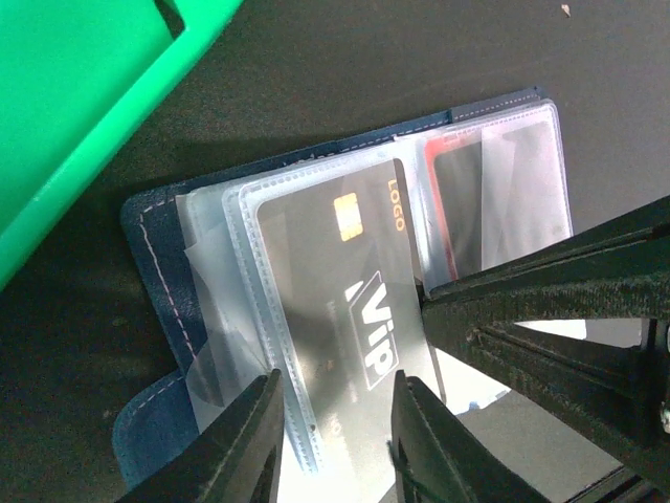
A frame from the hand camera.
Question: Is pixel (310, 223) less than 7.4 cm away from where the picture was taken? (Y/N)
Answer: N

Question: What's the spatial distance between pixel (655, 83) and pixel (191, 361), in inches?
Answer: About 10.5 in

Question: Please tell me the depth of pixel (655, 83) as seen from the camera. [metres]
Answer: About 0.215 m

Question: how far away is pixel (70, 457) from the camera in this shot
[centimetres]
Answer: About 9.4 cm

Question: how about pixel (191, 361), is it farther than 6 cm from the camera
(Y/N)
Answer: Y

